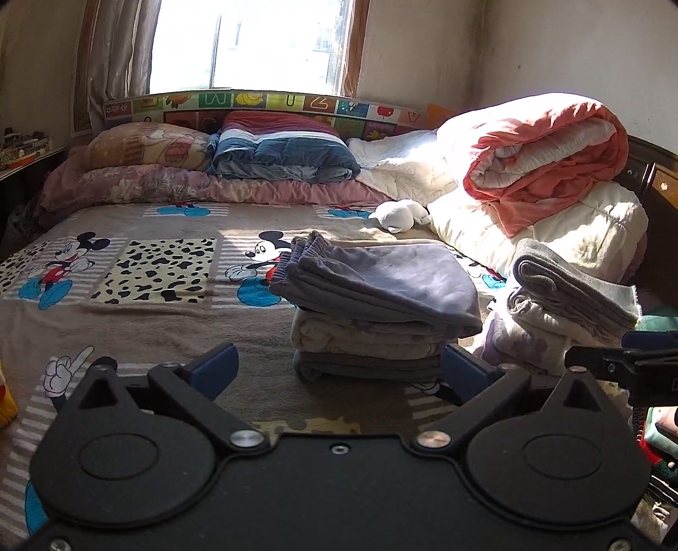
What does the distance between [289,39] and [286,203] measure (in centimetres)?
89.6

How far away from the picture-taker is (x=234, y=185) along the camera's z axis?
3.433ft

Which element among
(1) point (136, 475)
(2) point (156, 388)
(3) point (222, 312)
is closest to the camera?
(1) point (136, 475)

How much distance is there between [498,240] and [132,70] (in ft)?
5.51

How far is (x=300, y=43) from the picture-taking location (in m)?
1.24

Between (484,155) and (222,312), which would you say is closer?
(222,312)

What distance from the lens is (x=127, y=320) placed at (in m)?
0.48

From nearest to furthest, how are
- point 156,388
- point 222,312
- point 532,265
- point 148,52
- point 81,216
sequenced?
1. point 156,388
2. point 532,265
3. point 222,312
4. point 81,216
5. point 148,52

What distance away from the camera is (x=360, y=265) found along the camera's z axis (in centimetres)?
46.1

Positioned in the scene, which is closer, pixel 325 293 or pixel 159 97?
pixel 325 293

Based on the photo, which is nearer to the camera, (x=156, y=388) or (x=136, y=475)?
(x=136, y=475)

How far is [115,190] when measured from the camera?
3.036 ft

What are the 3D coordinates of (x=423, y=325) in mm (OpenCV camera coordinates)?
(115, 73, 427)

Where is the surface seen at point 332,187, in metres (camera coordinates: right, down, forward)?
(-0.033, -0.317, 1.151)

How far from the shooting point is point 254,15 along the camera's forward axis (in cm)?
109.7

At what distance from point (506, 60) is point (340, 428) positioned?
181.3cm

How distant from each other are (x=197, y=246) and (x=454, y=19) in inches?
70.92

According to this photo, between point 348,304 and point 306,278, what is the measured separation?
6.2 cm

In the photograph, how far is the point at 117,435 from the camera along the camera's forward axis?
50 mm

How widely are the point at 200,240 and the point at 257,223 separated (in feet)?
0.62

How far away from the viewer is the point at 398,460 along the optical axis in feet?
0.18

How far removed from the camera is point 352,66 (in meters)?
1.35

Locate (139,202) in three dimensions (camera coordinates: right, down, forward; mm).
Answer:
(-741, -260, 973)
